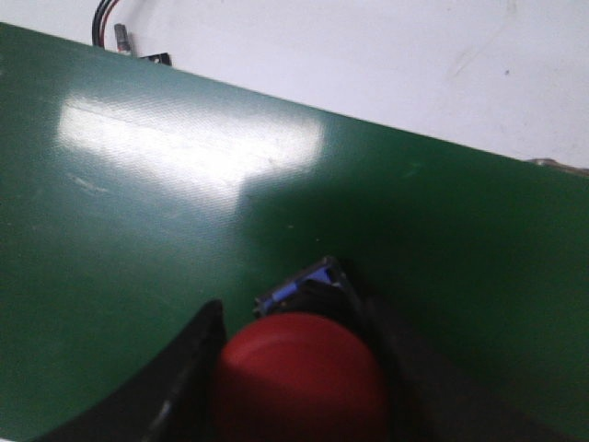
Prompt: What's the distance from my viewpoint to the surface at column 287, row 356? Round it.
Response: About 8 centimeters

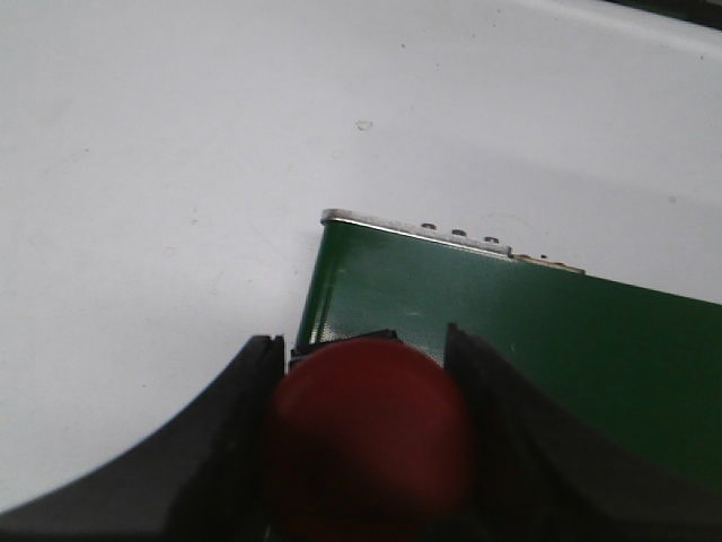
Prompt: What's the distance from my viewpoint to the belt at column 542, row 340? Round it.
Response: About 23 centimeters

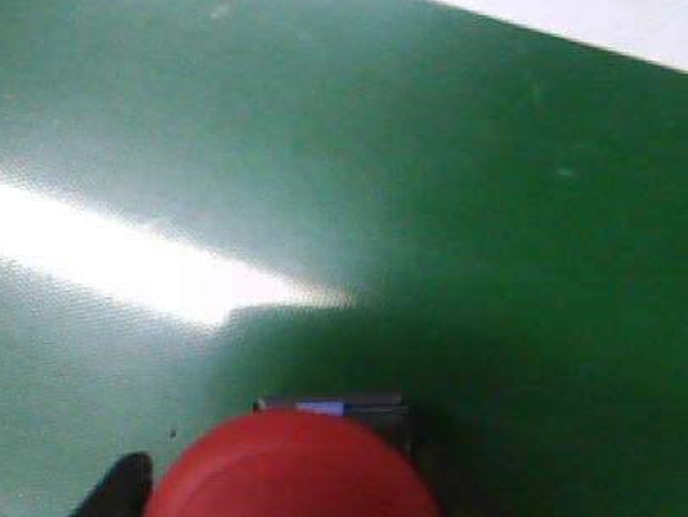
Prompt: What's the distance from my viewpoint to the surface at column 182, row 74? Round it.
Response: About 18 centimeters

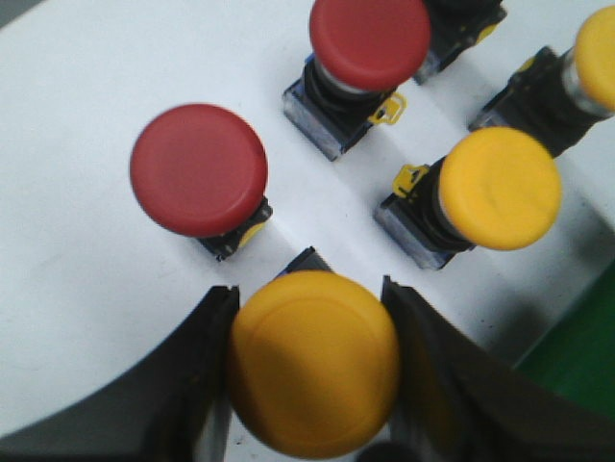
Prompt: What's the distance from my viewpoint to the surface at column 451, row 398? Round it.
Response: About 8 centimeters

